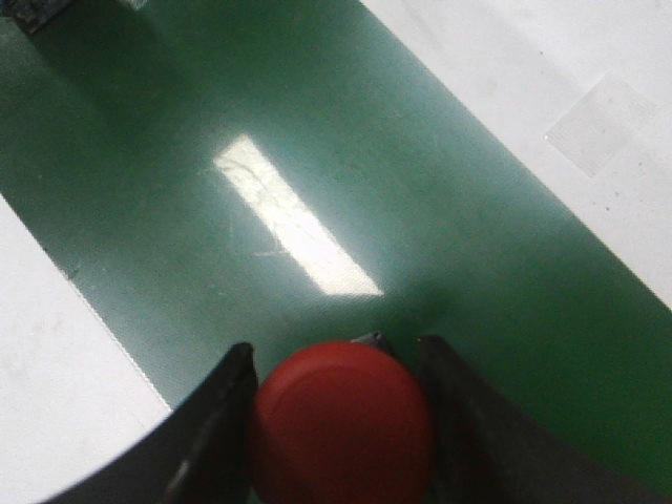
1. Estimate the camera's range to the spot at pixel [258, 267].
18.3 cm
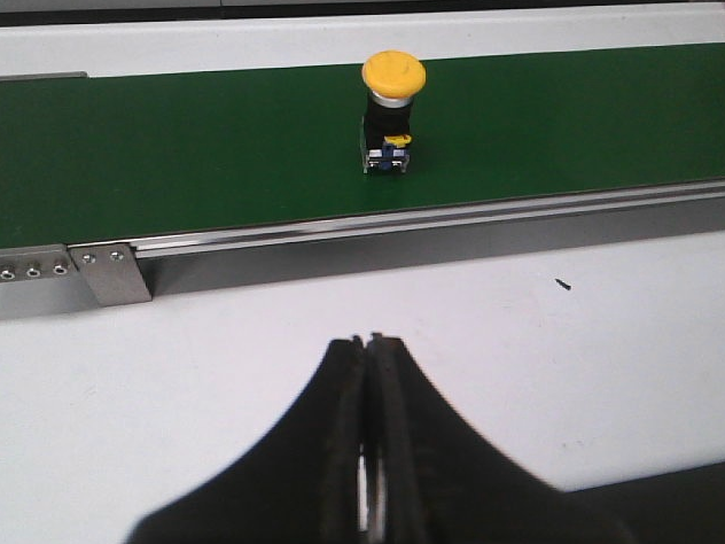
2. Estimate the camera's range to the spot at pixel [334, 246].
43.3 cm
